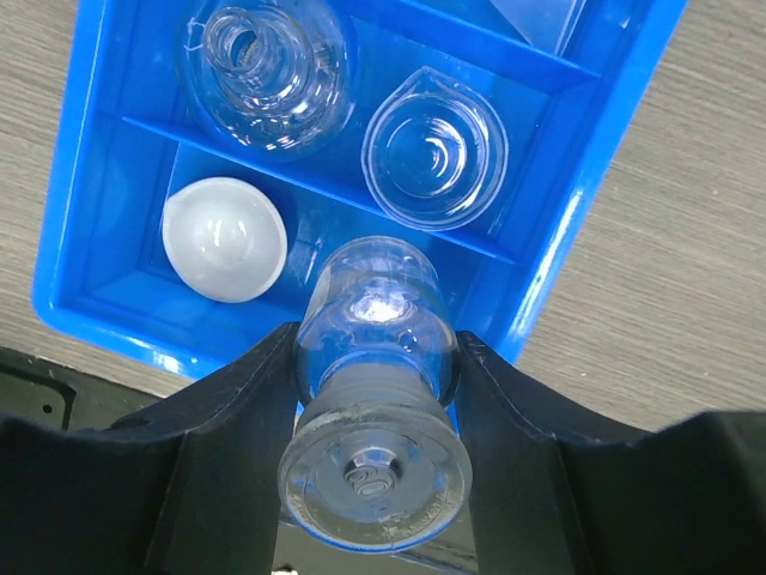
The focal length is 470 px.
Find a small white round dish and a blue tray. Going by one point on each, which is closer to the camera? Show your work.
Small white round dish: at (224, 236), depth ≈ 24.3 cm
Blue tray: at (132, 146), depth ≈ 20.7 cm
Compare the depths: 20.7 < 24.3
Closer: blue tray
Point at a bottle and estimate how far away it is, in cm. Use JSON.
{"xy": [376, 466], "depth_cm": 8.7}
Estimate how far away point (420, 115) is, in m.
0.237
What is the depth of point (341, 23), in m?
0.187
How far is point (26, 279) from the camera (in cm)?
27.9
